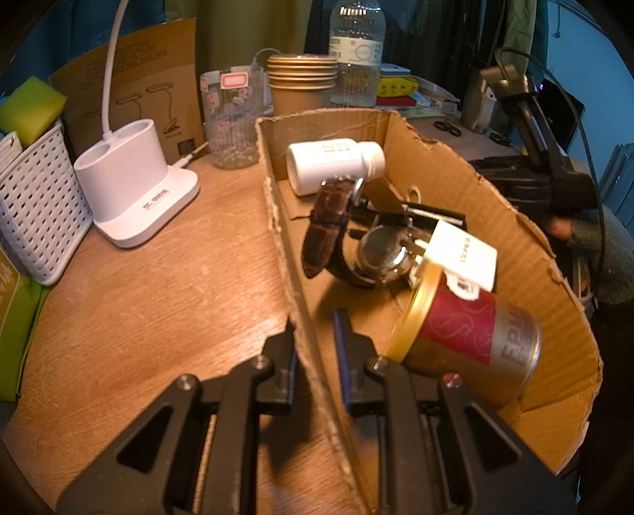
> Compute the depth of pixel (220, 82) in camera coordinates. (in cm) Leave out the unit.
16.1
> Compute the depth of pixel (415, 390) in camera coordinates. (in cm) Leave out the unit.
6.8
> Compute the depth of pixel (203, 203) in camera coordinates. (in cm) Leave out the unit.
19.6
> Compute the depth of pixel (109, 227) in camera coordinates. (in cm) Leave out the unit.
15.6
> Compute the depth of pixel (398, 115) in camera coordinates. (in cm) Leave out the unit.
18.3
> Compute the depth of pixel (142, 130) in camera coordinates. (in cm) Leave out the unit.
15.6
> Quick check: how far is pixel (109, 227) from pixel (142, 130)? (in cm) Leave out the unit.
9.0
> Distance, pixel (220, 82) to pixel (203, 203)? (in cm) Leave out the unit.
11.1
